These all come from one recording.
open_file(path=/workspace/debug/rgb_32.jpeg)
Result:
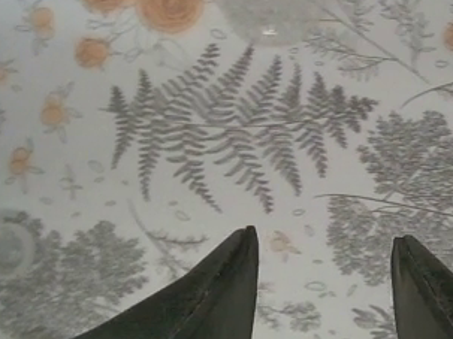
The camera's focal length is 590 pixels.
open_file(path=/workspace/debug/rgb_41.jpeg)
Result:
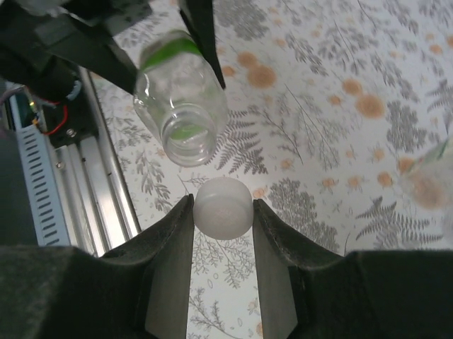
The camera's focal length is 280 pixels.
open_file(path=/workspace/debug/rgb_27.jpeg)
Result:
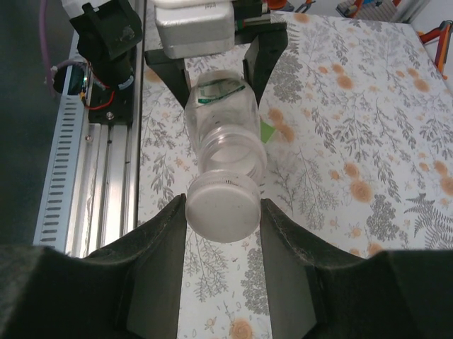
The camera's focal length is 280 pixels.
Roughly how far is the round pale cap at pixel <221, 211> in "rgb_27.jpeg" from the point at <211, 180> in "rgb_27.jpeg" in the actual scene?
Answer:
0.016 m
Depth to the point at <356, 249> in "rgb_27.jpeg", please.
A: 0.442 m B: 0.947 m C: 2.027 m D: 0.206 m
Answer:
A: 0.442 m
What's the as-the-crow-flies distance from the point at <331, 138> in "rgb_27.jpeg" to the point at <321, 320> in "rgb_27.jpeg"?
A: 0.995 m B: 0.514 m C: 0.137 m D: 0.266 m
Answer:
B: 0.514 m
